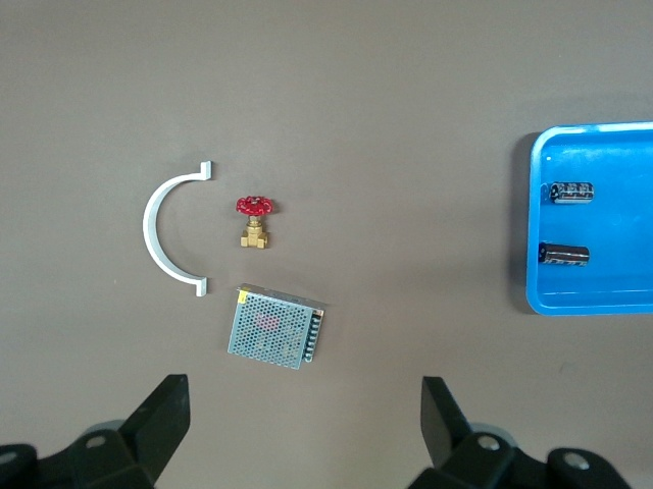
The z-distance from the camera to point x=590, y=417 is 24.2 inches.
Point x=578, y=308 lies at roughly 22.0 inches from the camera.
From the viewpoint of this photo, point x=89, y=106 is 22.6 inches away.
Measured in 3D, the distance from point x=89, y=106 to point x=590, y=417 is 35.3 inches.
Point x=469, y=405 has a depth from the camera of 24.4 inches.
